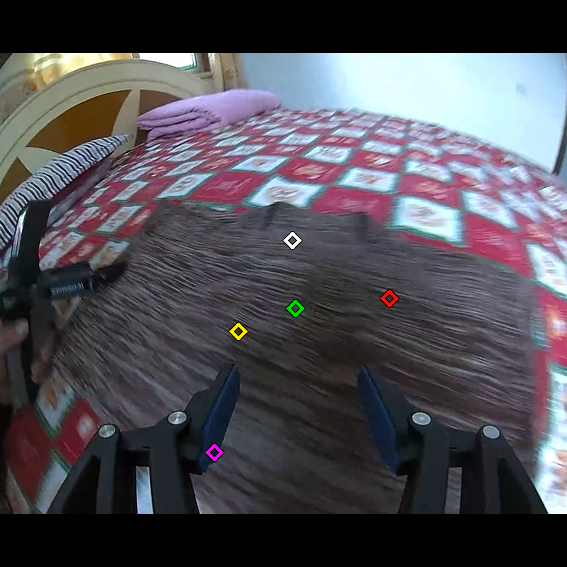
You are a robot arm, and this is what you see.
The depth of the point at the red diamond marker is 18 centimetres.
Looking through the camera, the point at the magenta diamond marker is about 7 centimetres away.
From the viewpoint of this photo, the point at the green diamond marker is 19 centimetres away.
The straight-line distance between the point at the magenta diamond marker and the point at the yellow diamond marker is 11 centimetres.
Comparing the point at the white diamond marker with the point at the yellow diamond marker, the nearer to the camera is the point at the yellow diamond marker.
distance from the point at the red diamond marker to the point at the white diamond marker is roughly 11 centimetres
